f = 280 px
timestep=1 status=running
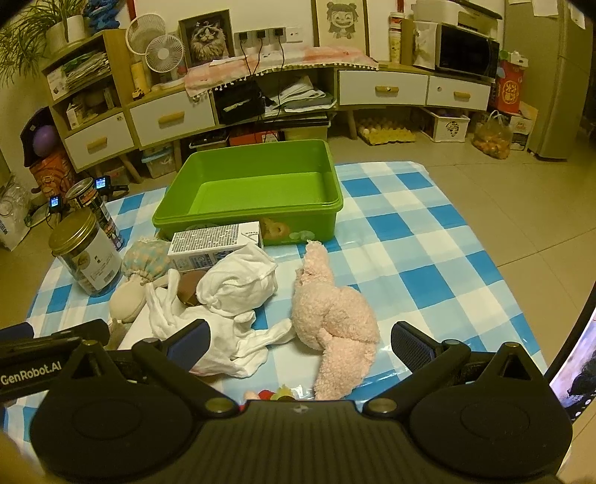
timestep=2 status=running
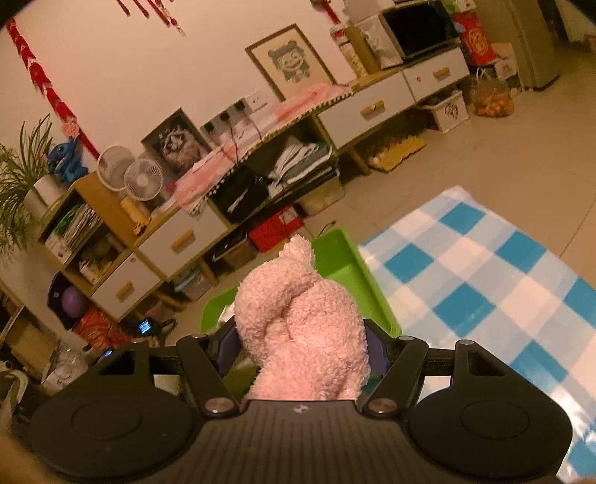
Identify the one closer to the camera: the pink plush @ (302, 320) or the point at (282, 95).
The pink plush @ (302, 320)
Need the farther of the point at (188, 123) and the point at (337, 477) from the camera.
The point at (188, 123)
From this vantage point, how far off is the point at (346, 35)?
101.3 cm
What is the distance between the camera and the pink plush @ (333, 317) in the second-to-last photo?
23.4 cm
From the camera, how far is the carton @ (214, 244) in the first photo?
28.6 cm
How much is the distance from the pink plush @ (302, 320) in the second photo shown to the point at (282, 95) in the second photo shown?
131.6 cm
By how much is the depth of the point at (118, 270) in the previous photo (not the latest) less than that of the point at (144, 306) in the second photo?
84.8 cm
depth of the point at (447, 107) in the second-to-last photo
115.1 cm
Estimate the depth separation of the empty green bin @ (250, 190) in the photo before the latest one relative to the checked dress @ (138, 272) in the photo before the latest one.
16.8 cm
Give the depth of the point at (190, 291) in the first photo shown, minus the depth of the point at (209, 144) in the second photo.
-88.7 cm
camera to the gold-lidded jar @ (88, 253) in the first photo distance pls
28.8 cm
